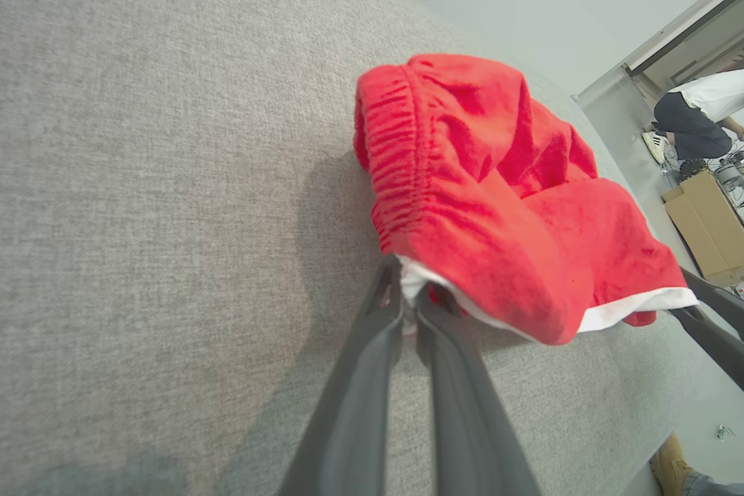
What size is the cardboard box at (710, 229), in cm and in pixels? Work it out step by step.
Real span ≈ 65.4 cm
Endpoints: (682, 183), (743, 280)
Span in pixels = √((743 − 682)² + (280 − 183)²) = 115 px
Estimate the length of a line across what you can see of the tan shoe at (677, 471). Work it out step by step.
Real span ≈ 8.2 cm
Endpoints: (656, 479), (690, 467)
Span in pixels = √((690 − 656)² + (479 − 467)²) = 36 px
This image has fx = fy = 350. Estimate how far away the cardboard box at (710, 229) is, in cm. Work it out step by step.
Distance from the camera = focal length × real span / span in pixels = 350 × 65.4 / 115 = 199.0 cm
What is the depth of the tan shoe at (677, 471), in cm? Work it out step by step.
Distance from the camera = focal length × real span / span in pixels = 350 × 8.2 / 36 = 79.7 cm
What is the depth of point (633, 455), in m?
0.257
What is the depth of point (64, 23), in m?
0.122
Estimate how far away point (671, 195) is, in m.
2.125
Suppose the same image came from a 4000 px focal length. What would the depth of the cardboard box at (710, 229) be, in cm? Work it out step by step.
Distance from the camera = focal length × real span / span in pixels = 4000 × 65.4 / 115 = 2274.8 cm
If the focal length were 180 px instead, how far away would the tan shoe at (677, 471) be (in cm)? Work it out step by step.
Distance from the camera = focal length × real span / span in pixels = 180 × 8.2 / 36 = 41.0 cm
